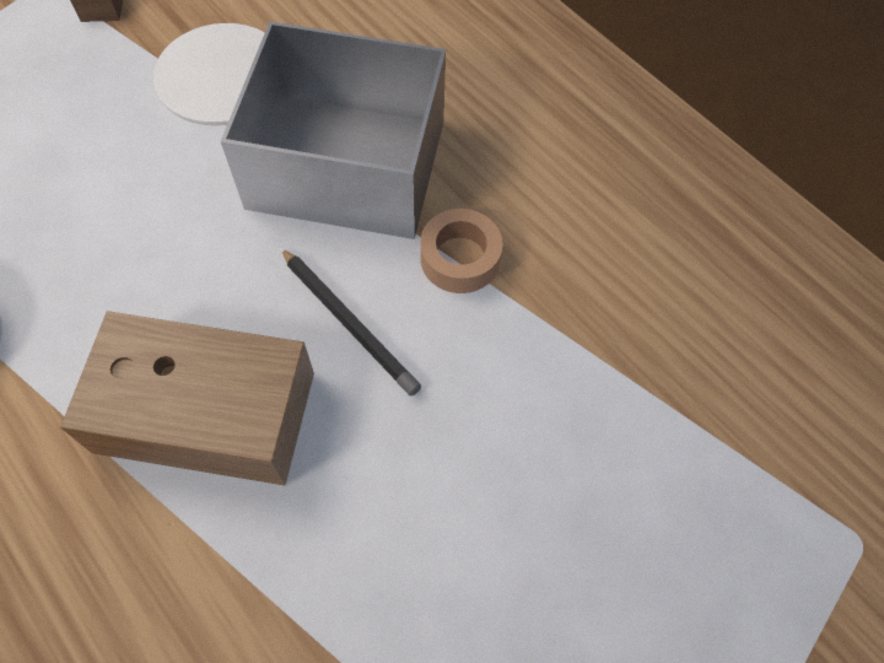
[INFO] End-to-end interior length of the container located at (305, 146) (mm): 110 millimetres
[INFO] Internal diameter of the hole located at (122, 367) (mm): 13 millimetres
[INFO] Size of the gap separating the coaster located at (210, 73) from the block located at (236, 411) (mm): 172 millimetres
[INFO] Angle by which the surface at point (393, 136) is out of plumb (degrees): 90°
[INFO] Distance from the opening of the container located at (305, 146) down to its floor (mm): 66 millimetres
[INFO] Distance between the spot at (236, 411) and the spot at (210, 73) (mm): 283 millimetres
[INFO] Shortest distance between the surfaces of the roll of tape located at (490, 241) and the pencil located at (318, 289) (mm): 52 millimetres
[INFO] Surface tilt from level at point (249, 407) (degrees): 0°
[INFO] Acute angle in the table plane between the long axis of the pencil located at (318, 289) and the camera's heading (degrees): 44°
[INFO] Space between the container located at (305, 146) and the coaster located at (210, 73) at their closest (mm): 5 millimetres
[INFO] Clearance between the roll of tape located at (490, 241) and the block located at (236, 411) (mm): 94 millimetres
